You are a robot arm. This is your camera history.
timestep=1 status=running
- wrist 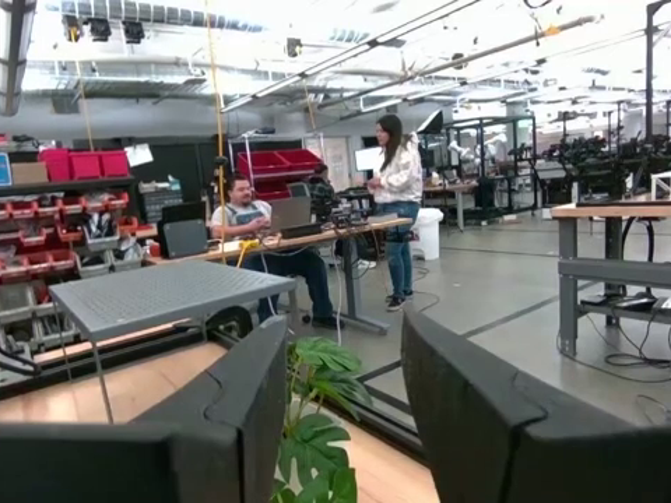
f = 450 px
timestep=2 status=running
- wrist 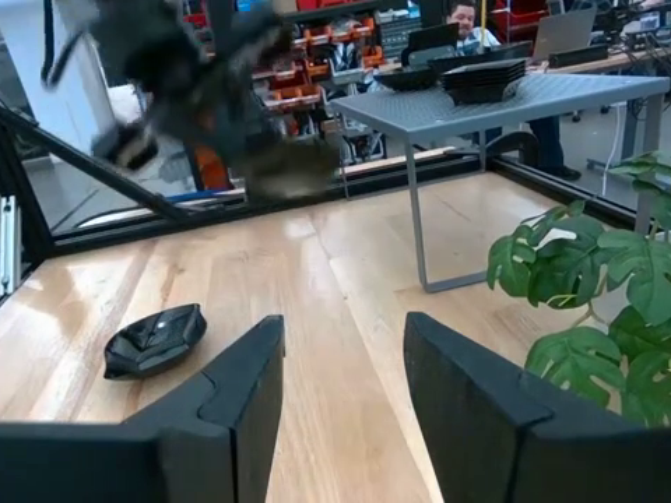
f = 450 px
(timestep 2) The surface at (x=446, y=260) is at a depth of 0.5 metres.
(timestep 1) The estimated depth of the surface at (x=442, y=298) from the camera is 3.7 metres.
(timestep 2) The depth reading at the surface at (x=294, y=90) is 2.0 metres.
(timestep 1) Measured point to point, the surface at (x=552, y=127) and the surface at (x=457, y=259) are 1.9 metres apart.
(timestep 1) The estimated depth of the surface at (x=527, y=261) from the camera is 4.6 metres.
